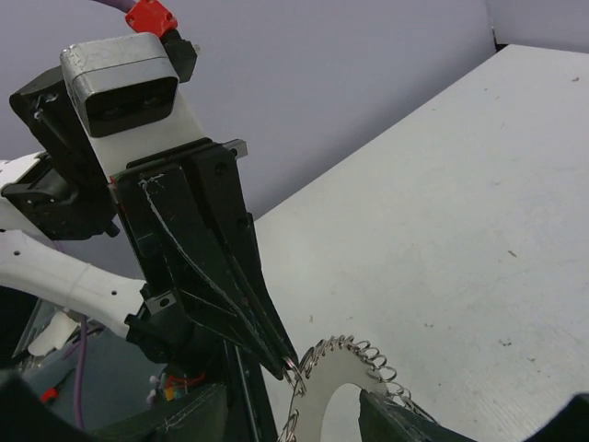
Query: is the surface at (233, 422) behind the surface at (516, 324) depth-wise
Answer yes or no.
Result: Yes
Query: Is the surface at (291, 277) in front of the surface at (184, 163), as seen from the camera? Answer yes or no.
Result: No
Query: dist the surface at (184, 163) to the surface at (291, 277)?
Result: Approximately 419 mm
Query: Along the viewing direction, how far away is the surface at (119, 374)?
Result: Approximately 633 mm
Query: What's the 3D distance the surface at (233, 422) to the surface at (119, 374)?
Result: Approximately 297 mm
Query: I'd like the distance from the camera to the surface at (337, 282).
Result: Approximately 526 mm
